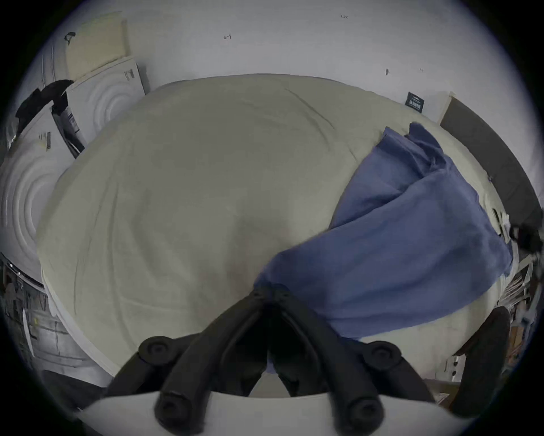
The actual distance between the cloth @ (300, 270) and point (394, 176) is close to 19.4 centimeters.
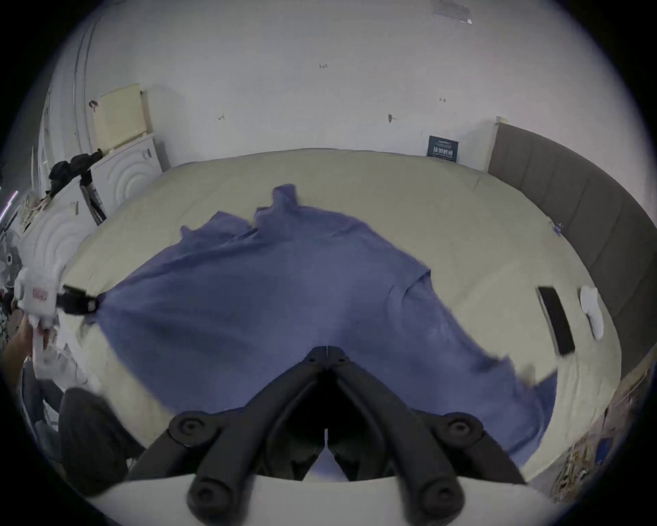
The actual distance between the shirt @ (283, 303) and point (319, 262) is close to 8.1 centimeters.
